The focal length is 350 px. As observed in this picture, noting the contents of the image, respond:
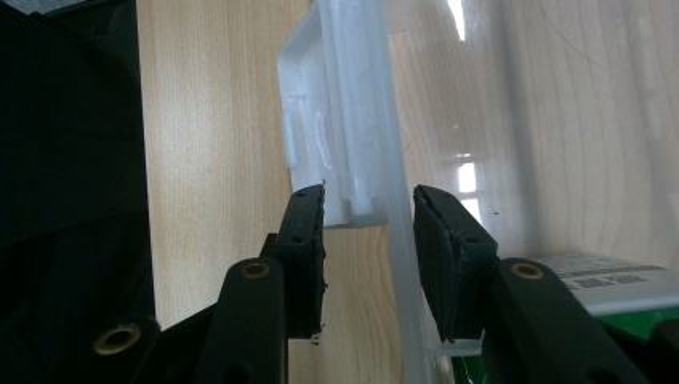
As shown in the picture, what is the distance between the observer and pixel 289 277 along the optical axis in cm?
7.9

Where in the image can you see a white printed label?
[609,288]

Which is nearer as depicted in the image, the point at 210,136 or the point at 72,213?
the point at 210,136

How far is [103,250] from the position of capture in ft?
0.786

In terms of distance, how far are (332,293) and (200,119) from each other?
0.387 feet

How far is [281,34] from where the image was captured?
0.187 meters

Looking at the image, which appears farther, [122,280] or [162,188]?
[122,280]

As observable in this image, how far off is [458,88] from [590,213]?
3.35 inches

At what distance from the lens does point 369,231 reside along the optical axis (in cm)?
17.5

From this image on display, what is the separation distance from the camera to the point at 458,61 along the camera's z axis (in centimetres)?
17.3

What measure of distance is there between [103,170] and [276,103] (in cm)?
14.5

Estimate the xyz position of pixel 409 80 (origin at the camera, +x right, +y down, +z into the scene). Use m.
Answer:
(0.036, -0.057, 0.175)

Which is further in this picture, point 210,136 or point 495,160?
point 210,136

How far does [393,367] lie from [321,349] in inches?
1.45

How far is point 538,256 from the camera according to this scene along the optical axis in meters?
0.163

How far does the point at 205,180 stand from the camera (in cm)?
18.9

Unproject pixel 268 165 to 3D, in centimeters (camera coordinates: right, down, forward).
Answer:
(-3.7, -1.4, 18.4)

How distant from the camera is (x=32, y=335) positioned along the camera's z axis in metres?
0.222

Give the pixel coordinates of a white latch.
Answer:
(321,136)
